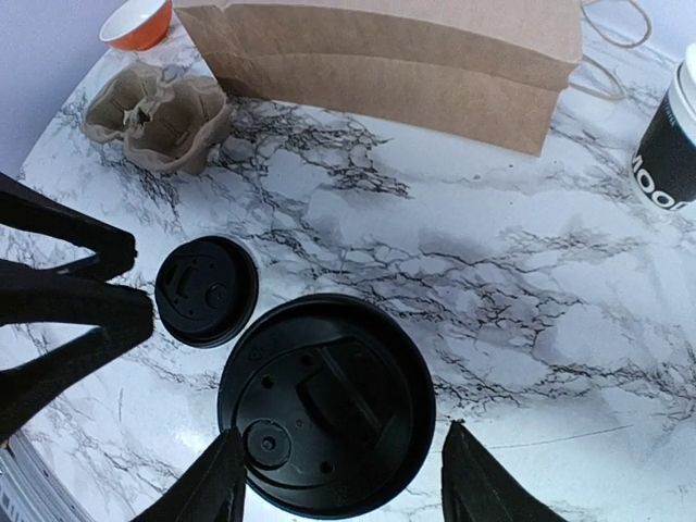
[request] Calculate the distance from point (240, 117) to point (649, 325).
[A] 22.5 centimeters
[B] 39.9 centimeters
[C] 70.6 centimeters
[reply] B
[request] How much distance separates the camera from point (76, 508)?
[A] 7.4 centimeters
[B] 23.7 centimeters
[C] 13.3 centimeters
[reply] B
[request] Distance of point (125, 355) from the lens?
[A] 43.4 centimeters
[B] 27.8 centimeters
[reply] B
